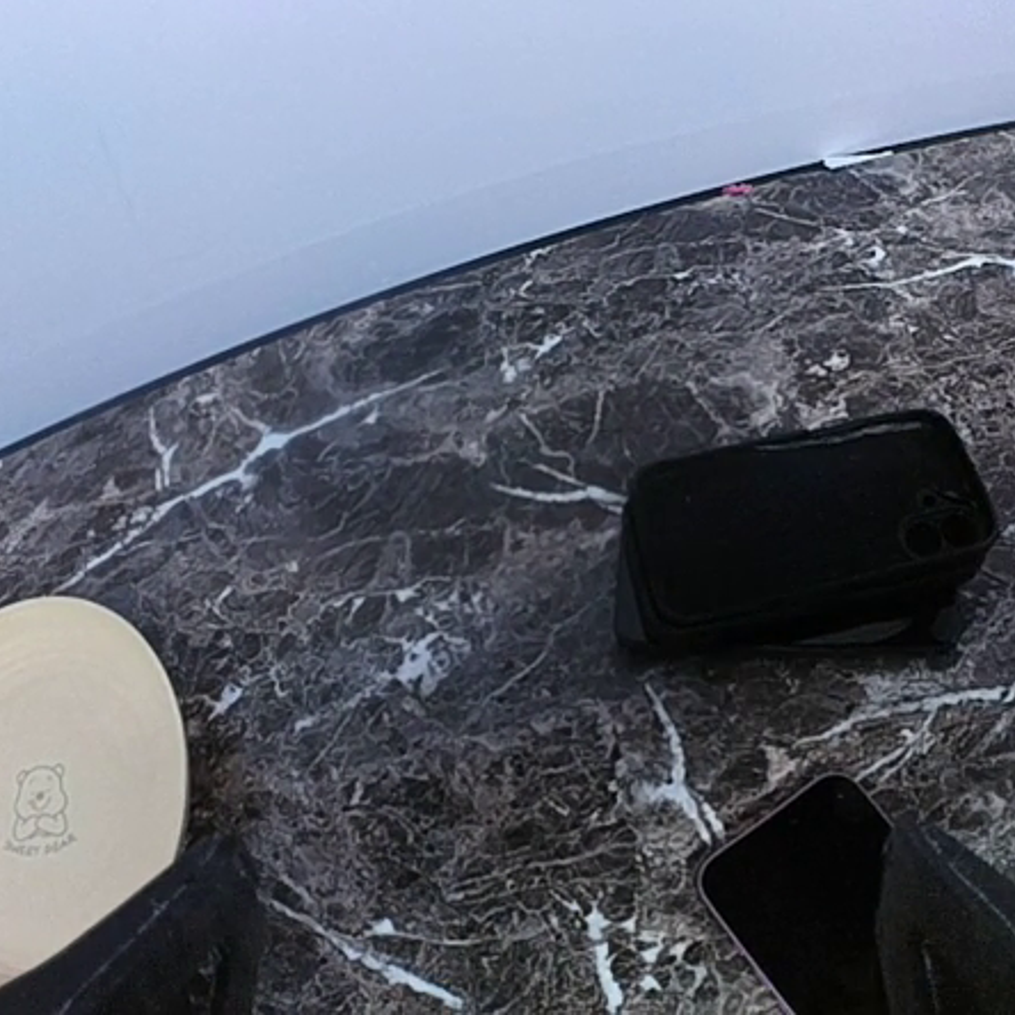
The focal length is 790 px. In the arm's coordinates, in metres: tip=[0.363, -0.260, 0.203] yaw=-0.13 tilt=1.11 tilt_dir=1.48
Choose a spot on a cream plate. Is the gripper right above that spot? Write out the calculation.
Cream plate: at (30, 776)
Going straight down, the gripper lands at: (611, 968)
Offset right in the picture ≈ -0.265 m
Offset up in the picture ≈ 0.059 m
Picture right, in the arm's axes = (cos(yaw), sin(yaw)) = (cos(-0.13), sin(-0.13)) = (0.992, -0.130)
Picture up, in the arm's axes = (-sin(yaw), cos(yaw)) = (0.130, 0.992)
Move = offset right × picture right + offset up × picture up = -0.265 × (0.992, -0.130) + 0.059 × (0.130, 0.992) = (-0.255, 0.093) m
Target = tip + move = (0.363, -0.260) + (-0.255, 0.093) = (0.108, -0.167) m
Length of the move = √((-0.255)² + 0.093²) = 0.271 m
Lined up (within 0.02 m)? 0.271 ≥ 0.02, so no
